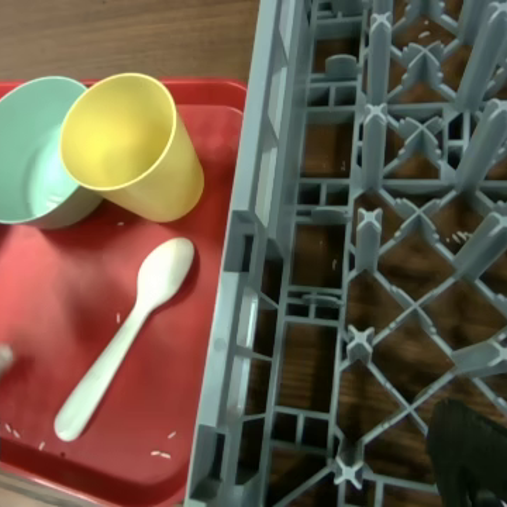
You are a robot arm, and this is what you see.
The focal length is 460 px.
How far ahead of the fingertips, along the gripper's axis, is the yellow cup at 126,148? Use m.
About 0.239 m, forward only.
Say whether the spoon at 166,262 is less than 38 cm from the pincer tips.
Yep.
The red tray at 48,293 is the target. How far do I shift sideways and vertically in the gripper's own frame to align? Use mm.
Go 125 mm to the left and 102 mm down.
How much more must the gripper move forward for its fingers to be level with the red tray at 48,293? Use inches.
Something like 9.1 in.
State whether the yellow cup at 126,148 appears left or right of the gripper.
I'm going with left.
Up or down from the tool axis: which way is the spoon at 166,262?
In the gripper's frame, pointing straight at the spoon at 166,262 requires the gripper to move down.
